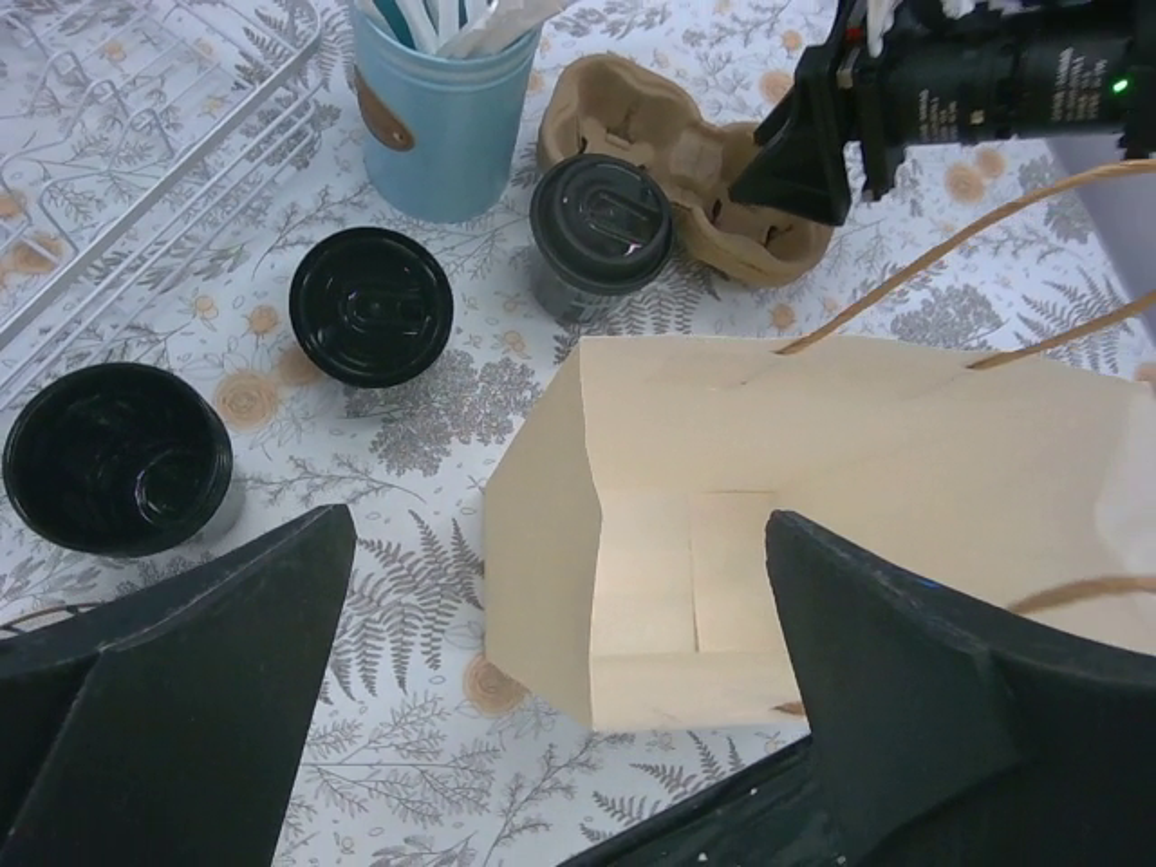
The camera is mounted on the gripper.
Right or left? Which way must the lidless black cup at pixel x=118, y=456 be moved for it to appear horizontally centred in the photo?
right
Toward which side of the frame must the bag at pixel x=988, y=474 be moved to get to the lidless black cup at pixel x=118, y=456? Say left or right.
left
If the blue cup at pixel x=443, y=118 stays put, which way does the bag at pixel x=988, y=474 go to reach it, right or left?
left
Judging by the photo, is the lid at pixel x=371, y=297 more to the left or more to the right than the lidless black cup at pixel x=118, y=456?
right
Up or down in the image: which way must the bag at pixel x=988, y=474 move to reach the blue cup at pixel x=443, y=118?
up
